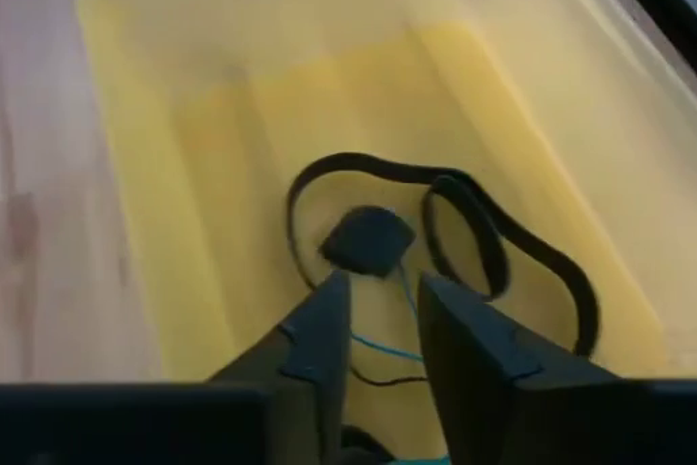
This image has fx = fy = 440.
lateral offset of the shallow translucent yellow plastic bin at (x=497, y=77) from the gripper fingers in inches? Maybe 2.6in to the right.
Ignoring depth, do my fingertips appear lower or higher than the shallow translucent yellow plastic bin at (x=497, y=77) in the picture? The fingertips are lower in the picture.
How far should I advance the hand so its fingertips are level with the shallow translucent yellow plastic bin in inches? It's 5.8in.
